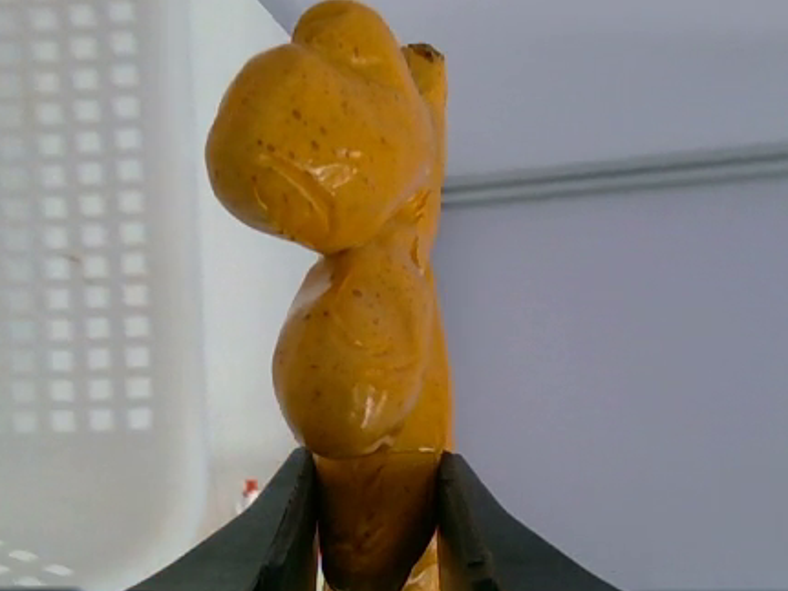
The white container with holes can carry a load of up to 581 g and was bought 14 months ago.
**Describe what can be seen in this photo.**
Two dark gripper fingers are holding a shiny, lumpy orange-yellow object with small brown specks. To its left is a white plastic basket with rows of square holes. The background is a plain greyish surface with a darker grey strip across it.

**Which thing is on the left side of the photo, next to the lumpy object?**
A white basket with square holes

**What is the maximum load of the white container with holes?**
581 g

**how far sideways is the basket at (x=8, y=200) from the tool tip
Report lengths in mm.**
130 mm left

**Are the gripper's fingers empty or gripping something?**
Gripping something

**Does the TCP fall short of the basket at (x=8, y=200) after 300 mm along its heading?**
no

